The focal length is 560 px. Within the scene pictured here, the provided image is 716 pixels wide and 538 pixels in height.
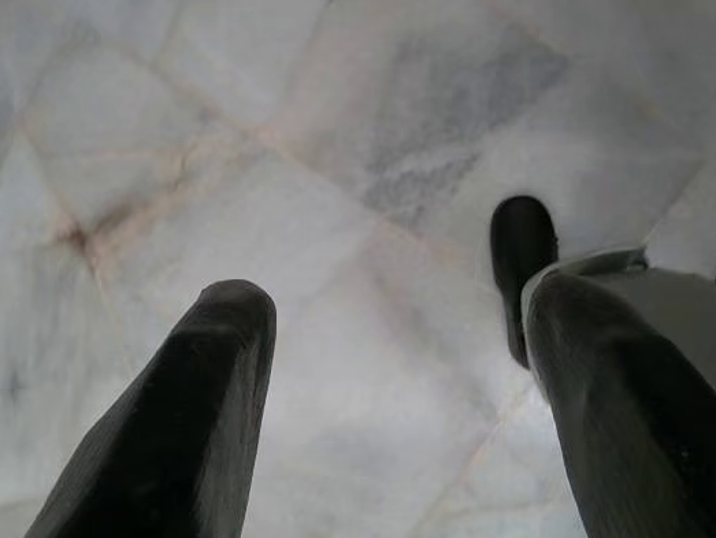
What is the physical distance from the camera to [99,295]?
2.252 feet

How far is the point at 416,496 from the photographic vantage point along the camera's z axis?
665 millimetres

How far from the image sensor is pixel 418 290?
63.9cm

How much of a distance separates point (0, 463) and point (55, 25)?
0.559 meters

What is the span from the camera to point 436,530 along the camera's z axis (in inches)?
26.29

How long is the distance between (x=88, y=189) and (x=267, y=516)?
45.7cm

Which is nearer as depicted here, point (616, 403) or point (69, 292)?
point (616, 403)

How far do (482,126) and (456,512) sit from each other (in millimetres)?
455

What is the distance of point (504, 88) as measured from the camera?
60.1 centimetres

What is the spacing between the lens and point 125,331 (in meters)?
0.689

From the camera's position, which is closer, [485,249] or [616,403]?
[616,403]

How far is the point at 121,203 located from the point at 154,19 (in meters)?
0.213

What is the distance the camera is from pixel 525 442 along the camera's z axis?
0.643m

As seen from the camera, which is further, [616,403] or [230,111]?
[230,111]

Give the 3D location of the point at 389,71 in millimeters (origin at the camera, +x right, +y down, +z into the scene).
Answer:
(35, -217, 612)

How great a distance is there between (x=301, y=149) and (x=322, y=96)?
0.207 feet

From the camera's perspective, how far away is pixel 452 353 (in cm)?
64.2

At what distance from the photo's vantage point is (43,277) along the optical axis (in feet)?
2.270

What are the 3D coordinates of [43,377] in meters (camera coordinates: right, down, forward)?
(-0.402, 0.138, 0.711)

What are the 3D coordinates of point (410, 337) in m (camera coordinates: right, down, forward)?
(0.061, 0.080, 0.646)

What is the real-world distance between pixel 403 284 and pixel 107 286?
362 mm
